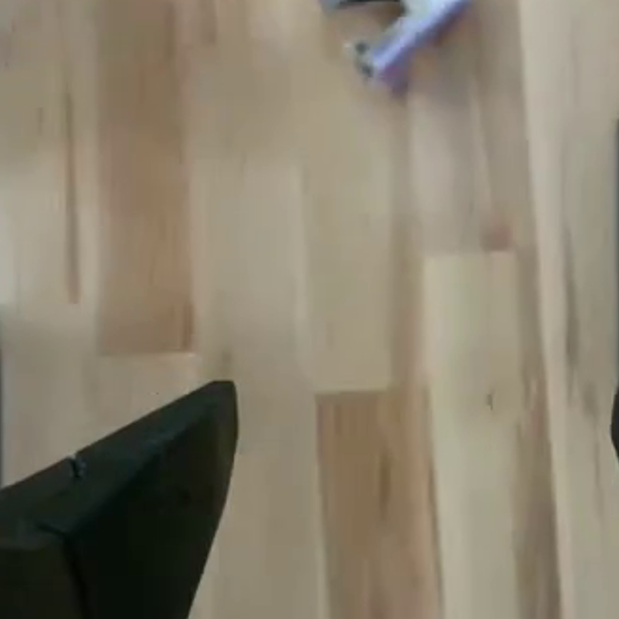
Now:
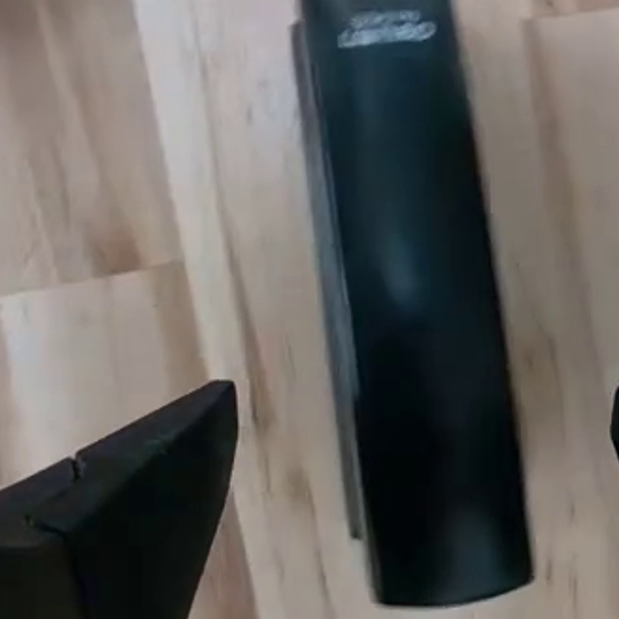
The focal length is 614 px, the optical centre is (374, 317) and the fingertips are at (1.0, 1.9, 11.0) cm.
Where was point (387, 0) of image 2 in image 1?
out of view
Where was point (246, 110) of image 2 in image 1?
[583, 162]
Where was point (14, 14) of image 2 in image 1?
[456, 94]
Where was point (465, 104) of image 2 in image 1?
out of view
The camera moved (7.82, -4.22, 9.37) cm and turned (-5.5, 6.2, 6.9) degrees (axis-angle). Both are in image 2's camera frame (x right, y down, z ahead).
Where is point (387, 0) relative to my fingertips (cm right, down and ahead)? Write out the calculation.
In image 1: out of view, so can't triangulate
Estimated depth ≈ 11.2 cm
Right of the camera = (x - centre x) · depth / focal length = (387 - 374) · 11.2 / 614 = 0.2 cm
Down from the camera = (y - centre y) · depth / focal length = (0 - 317) · 11.2 / 614 = -5.8 cm
From the fingertips = (right, down, depth) - fingertips = (0.2, -5.8, 11.2) - (1.0, 1.9, 11.0) = (-0.8, -7.7, 0.2) cm
Between the fingers? no
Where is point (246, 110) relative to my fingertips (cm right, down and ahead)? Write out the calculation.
In image 1: (583, 162)
Lens distortion: small
Corrected for the turn = (583, 162) rotated by (5.5, -6.2, -6.9) degrees = (493, 83)
Disparity in x = 493 - 246 = 247 px
Pixels from centre = 493 - 374 = 119 px
Depth = (focal length · move right - pixels from centre · move ahead) / disparity = (614 · 7.82 - 119 · 9.37) / 247 = (4801.48 - 1115.03) / 247 = 3686.45 / 247 = 14.9 cm
Right of the camera = (x - centre x) · depth / focal length = (246 - 374) · 14.9 / 614 = -3.1 cm
Down from the camera = (y - centre y) · depth / focal length = (110 - 317) · 14.9 / 614 = -5.0 cm
From the fingertips = (right, down, depth) - fingertips = (-3.1, -5.0, 14.9) - (1.0, 1.9, 11.0) = (-4.1, -6.9, 3.9) cm
Between the fingers? no
